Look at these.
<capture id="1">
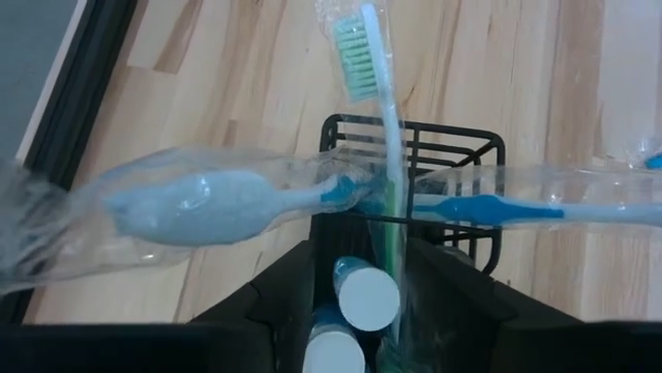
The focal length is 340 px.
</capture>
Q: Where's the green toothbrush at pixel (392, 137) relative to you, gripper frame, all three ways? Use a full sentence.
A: My fingers reach the green toothbrush at pixel (392, 137) once I move 1.3 centimetres to the right, 3.0 centimetres up and 3.3 centimetres forward.
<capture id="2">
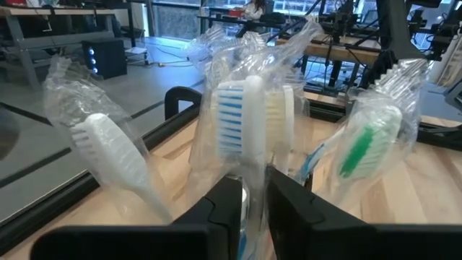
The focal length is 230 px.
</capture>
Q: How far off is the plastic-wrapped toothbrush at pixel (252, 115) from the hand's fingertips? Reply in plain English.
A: Distance from the fingertips to the plastic-wrapped toothbrush at pixel (252, 115): 3.2 centimetres.
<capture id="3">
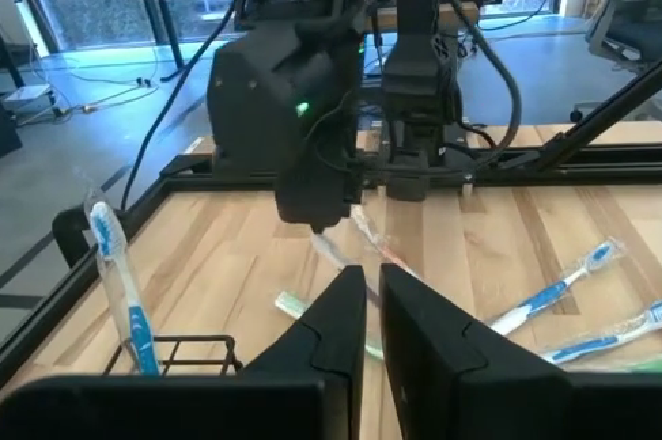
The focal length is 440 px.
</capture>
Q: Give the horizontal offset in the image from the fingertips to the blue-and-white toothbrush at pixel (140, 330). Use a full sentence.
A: Measured left/right from the fingertips, the blue-and-white toothbrush at pixel (140, 330) sits 12.6 centimetres to the left.
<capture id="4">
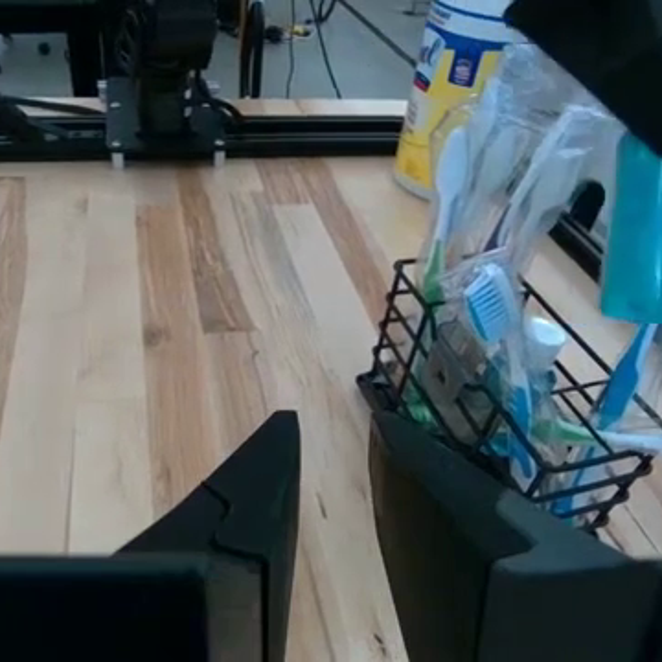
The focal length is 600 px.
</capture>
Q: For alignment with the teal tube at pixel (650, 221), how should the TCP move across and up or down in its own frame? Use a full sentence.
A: The horizontal and vertical correction to target the teal tube at pixel (650, 221) is 11.7 centimetres to the right and 2.0 centimetres up.
